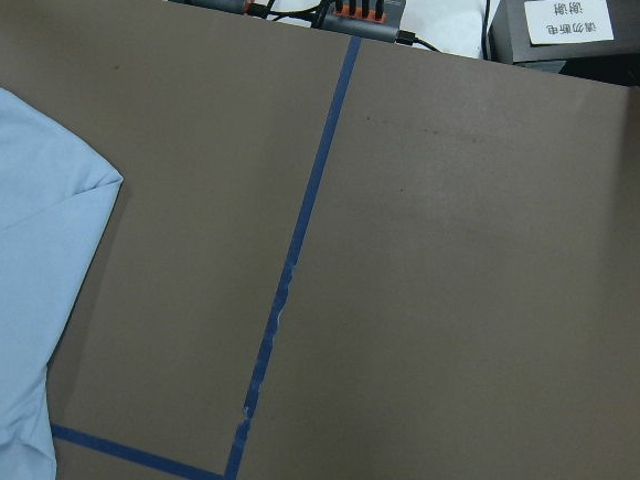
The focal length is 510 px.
distance from camera to the spot at <305, 448>: 40 centimetres
distance from camera to the spot at <469, 472>: 39 centimetres
distance from camera to the spot at <373, 88>: 46 centimetres
distance from camera to the spot at <113, 459>: 41 centimetres
distance from camera to the spot at <212, 352>: 42 centimetres
distance from camera to the spot at <126, 141>: 47 centimetres
depth of the spot at <614, 391>: 39 centimetres
